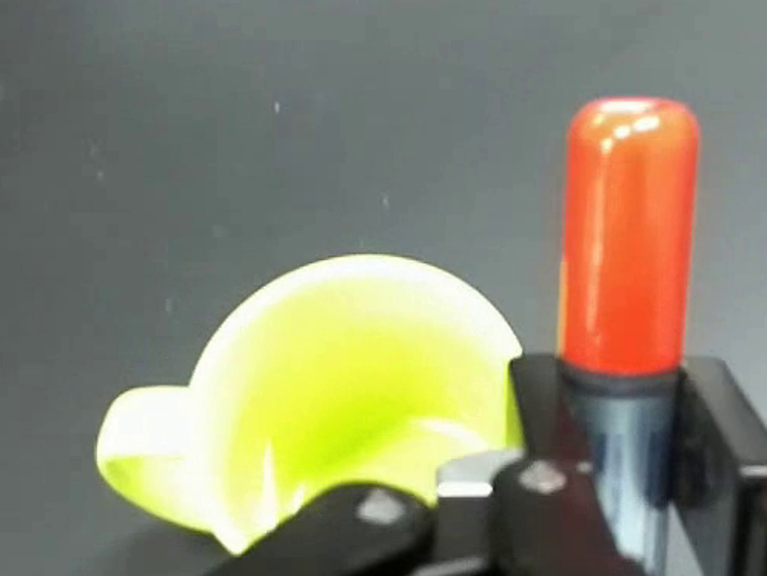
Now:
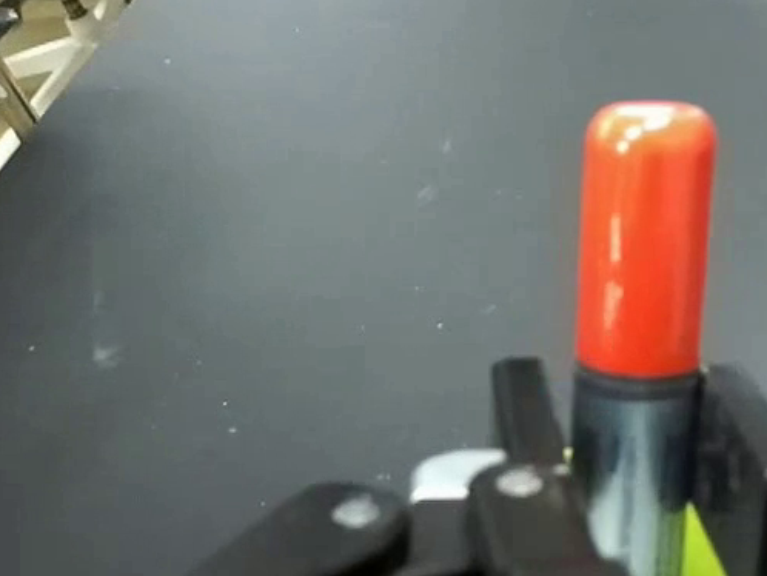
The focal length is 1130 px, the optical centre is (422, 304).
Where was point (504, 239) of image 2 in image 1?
[341, 37]
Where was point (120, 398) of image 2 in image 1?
[4, 133]
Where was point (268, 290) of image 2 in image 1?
[136, 52]
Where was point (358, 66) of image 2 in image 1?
out of view
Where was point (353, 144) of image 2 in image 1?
out of view
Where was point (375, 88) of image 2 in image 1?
out of view
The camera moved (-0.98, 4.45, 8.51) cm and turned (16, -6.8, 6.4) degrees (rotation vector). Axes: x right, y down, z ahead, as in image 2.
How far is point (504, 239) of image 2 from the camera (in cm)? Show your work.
Match in image 1: (341, 37)
Lens distortion: small
Corrected for the turn = (341, 37) rotated by (-16, 6.8, -6.4) degrees = (465, 360)
Disparity in y = 360 - 239 = 121 px
Pixels from centre = 360 - 304 = 56 px
Depth = (focal length * move down - pixels from centre * move ahead) / disparity = (1130 * 4.45 - 56 * 8.51) / 121 = (5028.5 - 476.56) / 121 = 4551.94 / 121 = 37.6 cm
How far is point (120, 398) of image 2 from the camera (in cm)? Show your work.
Match in image 1: (4, 133)
Lens distortion: small
Corrected for the turn = (4, 133) rotated by (-16, 6.8, -6.4) degrees = (152, 490)
Disparity in y = 490 - 398 = 92 px
Pixels from centre = 490 - 304 = 186 px
Depth = (focal length * move down - pixels from centre * move ahead) / disparity = (1130 * 4.45 - 186 * 8.51) / 92 = (5028.5 - 1582.86) / 92 = 3445.64 / 92 = 37.5 cm
